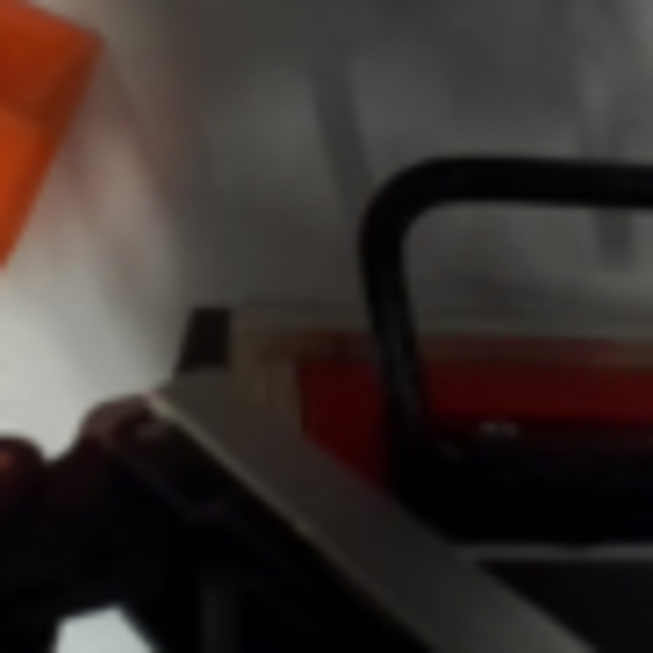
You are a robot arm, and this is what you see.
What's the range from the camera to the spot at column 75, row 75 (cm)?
From the lens, the spot at column 75, row 75 is about 15.7 cm away.
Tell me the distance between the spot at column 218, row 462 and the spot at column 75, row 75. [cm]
The distance from the spot at column 218, row 462 to the spot at column 75, row 75 is 9.1 cm.
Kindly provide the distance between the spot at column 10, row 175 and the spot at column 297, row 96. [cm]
The distance separating the spot at column 10, row 175 and the spot at column 297, row 96 is roughly 6.9 cm.
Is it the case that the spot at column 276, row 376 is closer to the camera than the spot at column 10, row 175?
No
